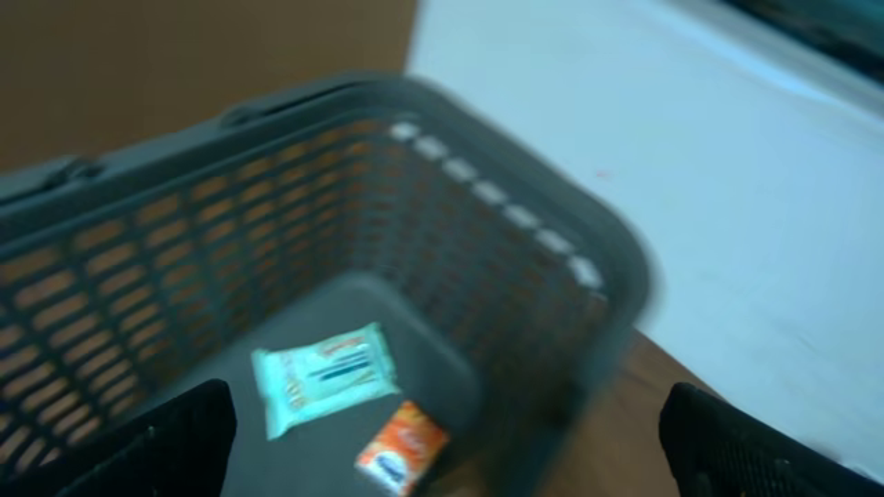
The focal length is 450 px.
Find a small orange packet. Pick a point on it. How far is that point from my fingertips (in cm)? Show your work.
Where the fingertips would meet: pixel (441, 408), depth ~ 9.5 cm
Small orange packet: pixel (397, 457), depth ~ 40.3 cm
Ahead = object depth - fingertip depth = 40.3 - 9.5 = 30.8 cm
Right of the fingertips ~ -4.3 cm
Down from the fingertips ~ 15.4 cm
Total distance = sqrt(ahead**2 + right**2 + down**2) = sqrt(30.8**2 + (-4.3)**2 + 15.4**2) = 34.7 cm
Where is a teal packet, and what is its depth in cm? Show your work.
Position in the image: (321, 377)
Edges: (262, 395), (393, 365)
Span in pixels = sqrt((393 - 262)**2 + (395 - 365)**2) = 134 px
True span ~ 13.0 cm
Depth = focal length * true span / span in pixels = 450 * 13.0 / 134 = 43.7 cm
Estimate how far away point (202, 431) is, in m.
0.086
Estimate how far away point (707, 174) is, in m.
0.502
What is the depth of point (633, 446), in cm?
53.0
